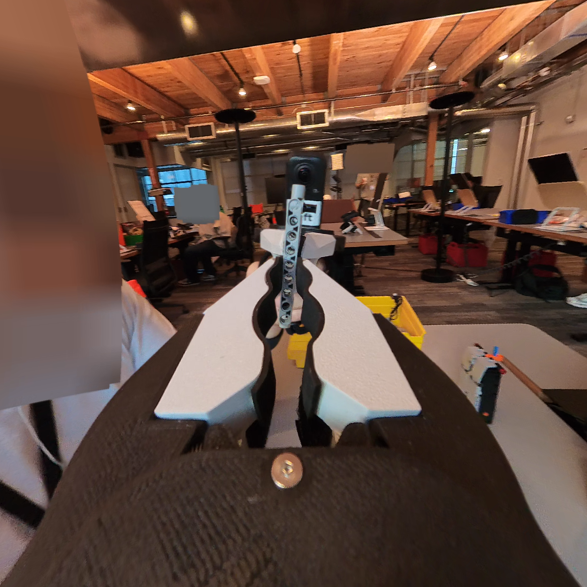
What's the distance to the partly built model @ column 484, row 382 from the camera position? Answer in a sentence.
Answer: The camera's distance to the partly built model @ column 484, row 382 comes out to 43.2 cm.
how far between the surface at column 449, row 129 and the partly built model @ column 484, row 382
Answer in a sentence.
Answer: The vector from the surface at column 449, row 129 to the partly built model @ column 484, row 382 has a length of 323.1 cm.
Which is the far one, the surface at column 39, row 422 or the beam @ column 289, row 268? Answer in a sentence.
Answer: Of the surface at column 39, row 422 and the beam @ column 289, row 268, the camera is farther from the surface at column 39, row 422.
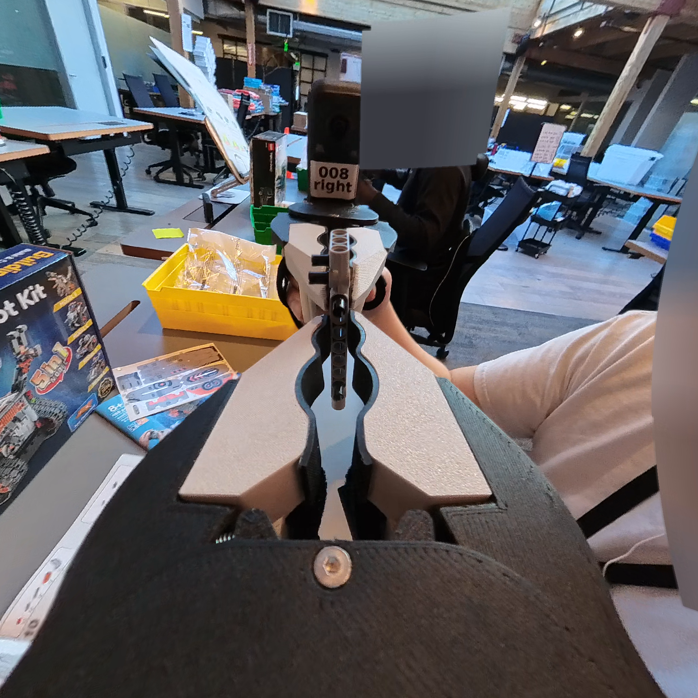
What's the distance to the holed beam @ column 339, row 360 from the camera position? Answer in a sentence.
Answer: The camera's distance to the holed beam @ column 339, row 360 comes out to 14.4 cm.
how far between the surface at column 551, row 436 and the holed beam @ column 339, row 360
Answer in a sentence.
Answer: The vector from the surface at column 551, row 436 to the holed beam @ column 339, row 360 has a length of 32.6 cm.
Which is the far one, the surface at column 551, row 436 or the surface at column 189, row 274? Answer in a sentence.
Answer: Of the surface at column 551, row 436 and the surface at column 189, row 274, the camera is farther from the surface at column 189, row 274.
